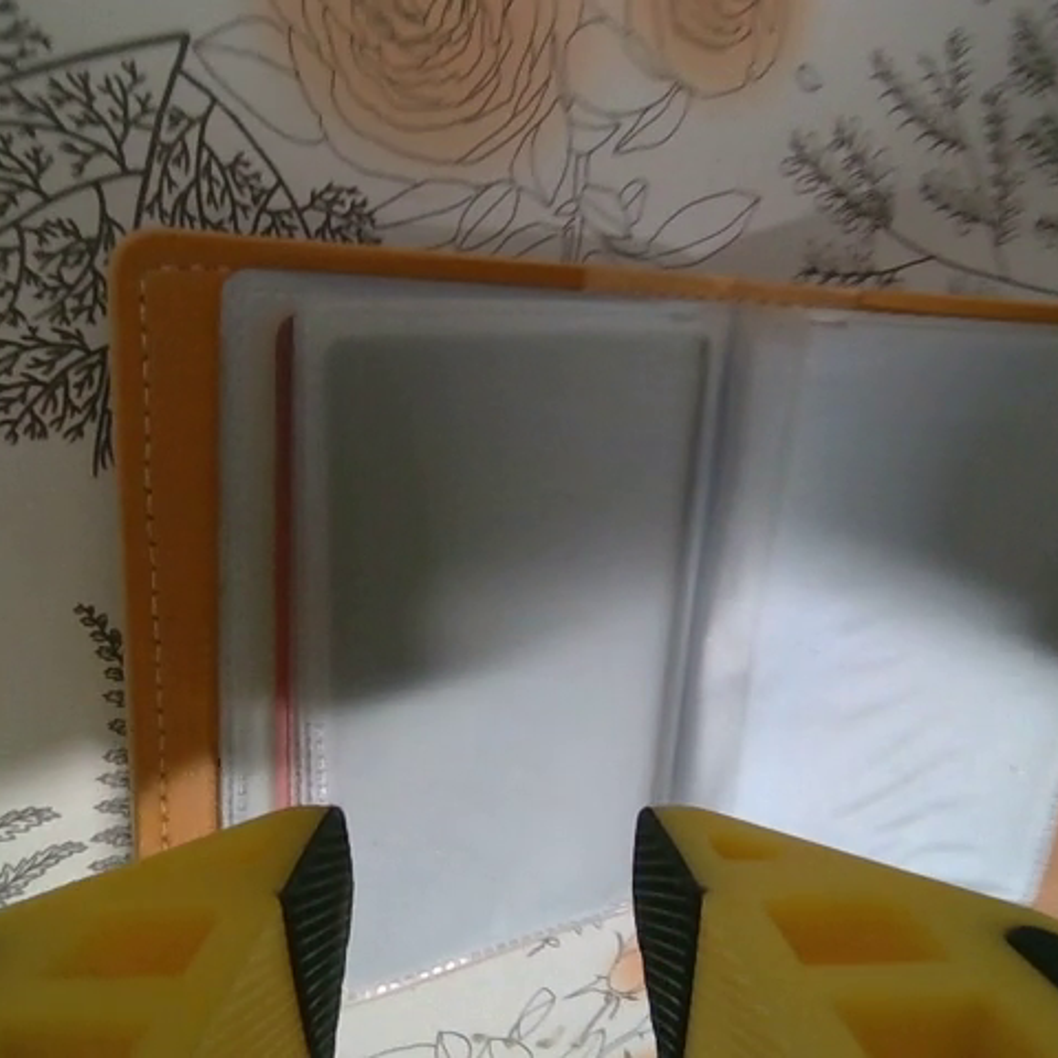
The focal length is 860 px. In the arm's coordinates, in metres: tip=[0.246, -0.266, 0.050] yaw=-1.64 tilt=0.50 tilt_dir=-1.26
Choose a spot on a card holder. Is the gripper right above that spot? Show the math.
Card holder: at (162, 552)
Spot straight below the gripper: (414, 752)
Gap right in the image ≈ -0.028 m
Gap up in the image ≈ 0.031 m
Image right, in the arm's axes = (cos(yaw), sin(yaw)) = (cos(-1.64), sin(-1.64)) = (-0.069, -0.998)
Image up, in the arm's axes = (-sin(yaw), cos(yaw)) = (0.998, -0.069)
Move = gap right × image right + gap up × image up = -0.028 × (-0.069, -0.998) + 0.031 × (0.998, -0.069) = (0.033, 0.026) m
New position = tip + move = (0.246, -0.266) + (0.033, 0.026) = (0.279, -0.240) m
Distance to move = √(0.033² + 0.026²) = 0.042 m
Lined up (within 0.02 m)? 0.042 ≥ 0.02, so no
